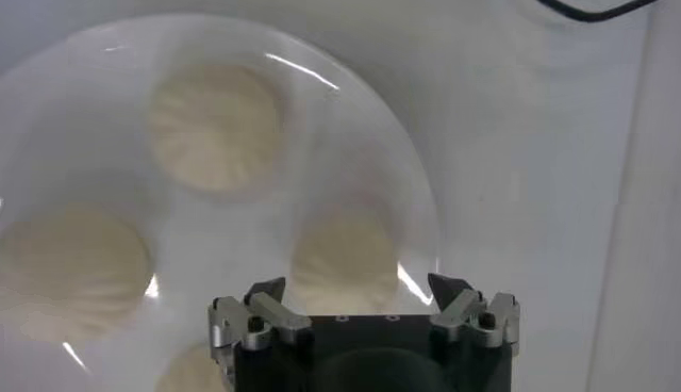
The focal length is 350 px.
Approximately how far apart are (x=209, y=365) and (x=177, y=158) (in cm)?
14.4

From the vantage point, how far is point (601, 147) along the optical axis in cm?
32.4

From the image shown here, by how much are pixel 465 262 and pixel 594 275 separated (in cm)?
14.4

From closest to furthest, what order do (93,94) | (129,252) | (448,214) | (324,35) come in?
1. (93,94)
2. (129,252)
3. (324,35)
4. (448,214)

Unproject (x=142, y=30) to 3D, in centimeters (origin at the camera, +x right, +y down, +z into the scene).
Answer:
(-11.9, -10.2, 20.6)

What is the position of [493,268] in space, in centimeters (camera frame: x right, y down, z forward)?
(13.2, 5.8, 30.7)

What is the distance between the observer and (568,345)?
0.34m

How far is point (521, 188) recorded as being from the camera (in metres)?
0.31

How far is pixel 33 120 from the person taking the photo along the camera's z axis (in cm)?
19.9

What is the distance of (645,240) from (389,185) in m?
0.28

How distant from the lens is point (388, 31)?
0.27m

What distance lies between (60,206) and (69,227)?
14 millimetres

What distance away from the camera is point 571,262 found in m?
0.33

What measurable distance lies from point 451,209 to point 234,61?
0.20m

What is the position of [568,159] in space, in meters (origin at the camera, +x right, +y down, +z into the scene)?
(0.205, -0.039, 0.316)

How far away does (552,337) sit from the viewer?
330 mm

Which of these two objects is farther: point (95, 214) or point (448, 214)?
point (448, 214)

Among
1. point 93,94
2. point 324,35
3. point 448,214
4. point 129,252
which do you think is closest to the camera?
point 93,94

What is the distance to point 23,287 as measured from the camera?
0.21 m

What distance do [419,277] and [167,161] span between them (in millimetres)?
199

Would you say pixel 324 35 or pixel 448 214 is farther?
pixel 448 214

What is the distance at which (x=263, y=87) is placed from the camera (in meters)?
0.23
